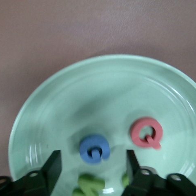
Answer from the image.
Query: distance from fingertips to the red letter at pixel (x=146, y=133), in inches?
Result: About 2.4in.
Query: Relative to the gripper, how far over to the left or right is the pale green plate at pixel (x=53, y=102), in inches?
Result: 1.4in to the left.
